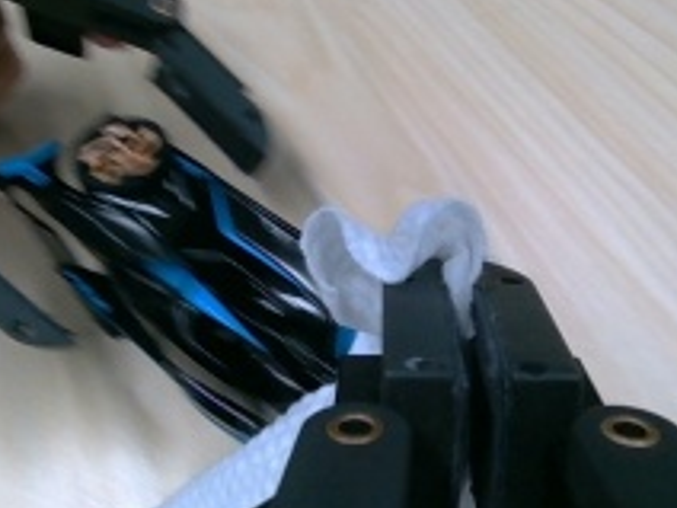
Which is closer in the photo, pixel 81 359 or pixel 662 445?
pixel 662 445

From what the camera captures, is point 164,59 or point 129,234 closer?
point 129,234

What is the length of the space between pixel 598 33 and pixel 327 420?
0.24 meters

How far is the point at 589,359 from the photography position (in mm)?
183

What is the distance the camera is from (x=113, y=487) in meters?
0.18

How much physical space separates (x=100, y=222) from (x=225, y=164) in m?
0.08

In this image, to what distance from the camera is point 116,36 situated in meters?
0.19

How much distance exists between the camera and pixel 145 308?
0.552 ft

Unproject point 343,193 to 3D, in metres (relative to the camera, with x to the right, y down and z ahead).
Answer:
(0.002, -0.020, 0.228)

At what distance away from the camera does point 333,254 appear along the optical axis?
0.383ft

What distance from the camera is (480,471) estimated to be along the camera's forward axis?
0.268 ft

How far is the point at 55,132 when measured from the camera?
26.3cm

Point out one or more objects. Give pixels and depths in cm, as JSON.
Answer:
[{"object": "white wipe", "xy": [394, 247], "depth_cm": 11.1}]

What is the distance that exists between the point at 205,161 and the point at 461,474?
18.5 cm

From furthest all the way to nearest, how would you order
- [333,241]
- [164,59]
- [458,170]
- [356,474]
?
[458,170]
[164,59]
[333,241]
[356,474]

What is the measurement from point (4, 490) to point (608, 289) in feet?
0.56

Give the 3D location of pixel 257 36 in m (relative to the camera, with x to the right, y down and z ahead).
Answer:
(-0.032, -0.087, 0.284)

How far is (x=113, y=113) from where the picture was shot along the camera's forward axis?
26.6cm
